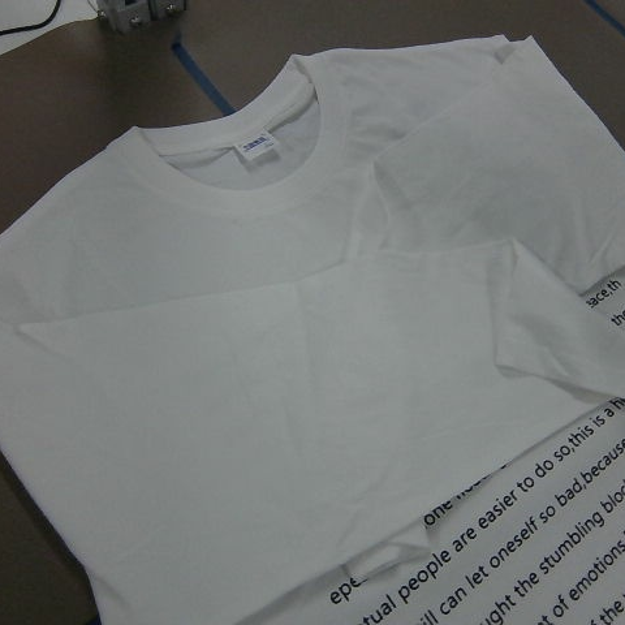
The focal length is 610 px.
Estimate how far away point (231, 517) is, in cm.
35.8
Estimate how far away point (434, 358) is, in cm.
42.1
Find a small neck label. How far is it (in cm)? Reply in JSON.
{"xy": [258, 143], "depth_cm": 47.6}
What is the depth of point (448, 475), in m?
0.39
